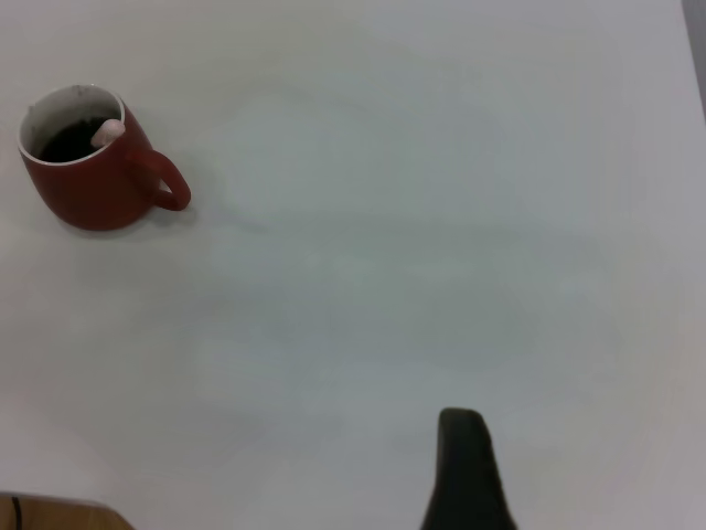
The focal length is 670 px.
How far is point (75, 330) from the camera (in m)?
0.516
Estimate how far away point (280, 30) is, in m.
0.667
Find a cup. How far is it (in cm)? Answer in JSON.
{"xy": [94, 166], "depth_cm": 49.5}
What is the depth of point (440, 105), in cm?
62.4
